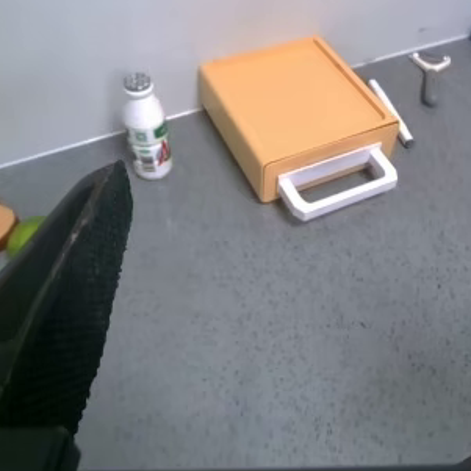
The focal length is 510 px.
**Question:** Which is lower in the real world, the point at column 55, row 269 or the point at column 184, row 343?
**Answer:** point at column 184, row 343

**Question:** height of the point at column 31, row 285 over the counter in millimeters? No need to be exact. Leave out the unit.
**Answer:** 434

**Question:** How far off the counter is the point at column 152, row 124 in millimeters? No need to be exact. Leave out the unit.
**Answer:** 95

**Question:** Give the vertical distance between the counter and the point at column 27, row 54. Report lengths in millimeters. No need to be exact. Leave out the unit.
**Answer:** 150

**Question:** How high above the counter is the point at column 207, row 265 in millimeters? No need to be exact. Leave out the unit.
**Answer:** 0

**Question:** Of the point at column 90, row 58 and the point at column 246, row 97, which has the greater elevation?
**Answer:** point at column 90, row 58

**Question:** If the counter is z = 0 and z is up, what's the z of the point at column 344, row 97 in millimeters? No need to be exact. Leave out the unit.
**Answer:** 74

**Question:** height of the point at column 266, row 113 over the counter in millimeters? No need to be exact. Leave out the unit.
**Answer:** 74

